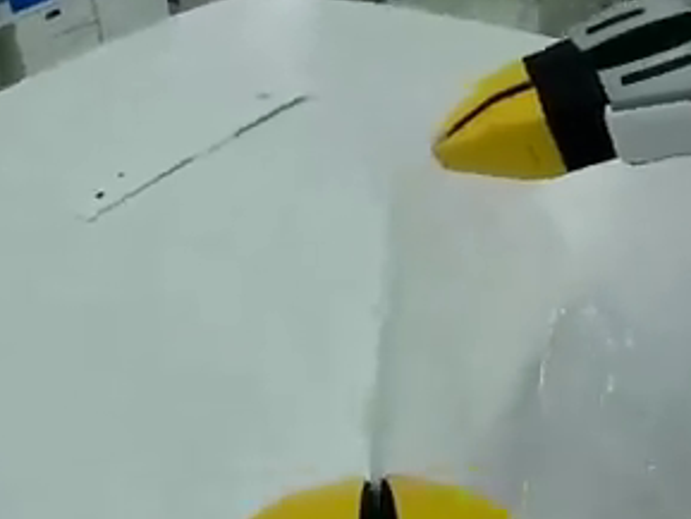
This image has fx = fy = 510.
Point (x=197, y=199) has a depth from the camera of 44 centimeters.
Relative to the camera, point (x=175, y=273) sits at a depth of 37 centimeters.
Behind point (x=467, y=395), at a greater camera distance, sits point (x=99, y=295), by 8 centimeters.
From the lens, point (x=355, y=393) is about 28 centimeters away.
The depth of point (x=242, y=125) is 54 centimeters.
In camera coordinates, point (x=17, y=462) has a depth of 24 centimeters.
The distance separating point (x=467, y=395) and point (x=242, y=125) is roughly 39 centimeters.
